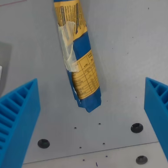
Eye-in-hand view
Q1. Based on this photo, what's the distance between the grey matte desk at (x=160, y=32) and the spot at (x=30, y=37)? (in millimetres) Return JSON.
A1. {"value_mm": 160}

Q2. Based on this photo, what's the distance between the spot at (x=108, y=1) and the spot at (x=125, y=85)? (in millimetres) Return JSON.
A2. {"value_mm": 112}

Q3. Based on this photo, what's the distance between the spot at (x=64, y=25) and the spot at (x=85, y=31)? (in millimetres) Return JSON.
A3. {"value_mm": 36}

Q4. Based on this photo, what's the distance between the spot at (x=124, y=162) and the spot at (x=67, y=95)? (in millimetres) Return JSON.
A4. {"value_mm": 145}

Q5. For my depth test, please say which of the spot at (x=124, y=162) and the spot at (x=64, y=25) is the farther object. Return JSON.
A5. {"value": "spot at (x=124, y=162)"}

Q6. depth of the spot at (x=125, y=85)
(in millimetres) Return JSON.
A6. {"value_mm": 357}

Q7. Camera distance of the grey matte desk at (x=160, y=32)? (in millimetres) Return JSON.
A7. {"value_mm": 326}

